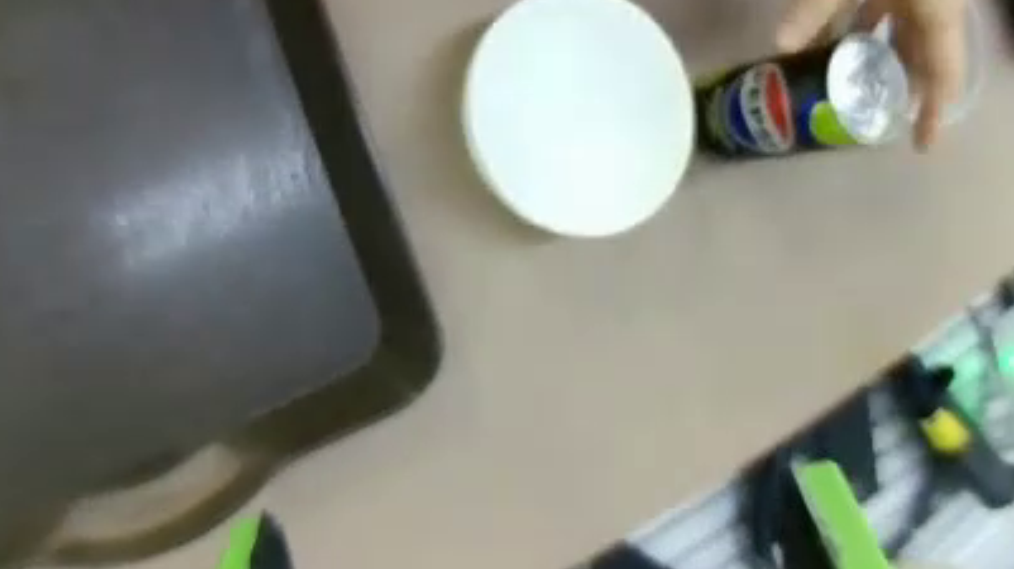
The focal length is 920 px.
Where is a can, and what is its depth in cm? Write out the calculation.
Location: (838, 94)
Edges: (796, 53), (807, 149)
Span in pixels = √((807 − 796)² + (149 − 53)²) = 97 px
True span ≈ 4.4 cm
Depth = focal length × true span / span in pixels = 920 × 4.4 / 97 = 41.7 cm
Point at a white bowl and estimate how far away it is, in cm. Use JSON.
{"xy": [580, 107], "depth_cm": 41.2}
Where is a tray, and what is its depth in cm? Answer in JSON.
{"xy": [56, 231], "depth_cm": 35.4}
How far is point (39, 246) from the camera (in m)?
0.350
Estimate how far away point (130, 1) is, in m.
0.372
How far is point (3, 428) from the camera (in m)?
0.338
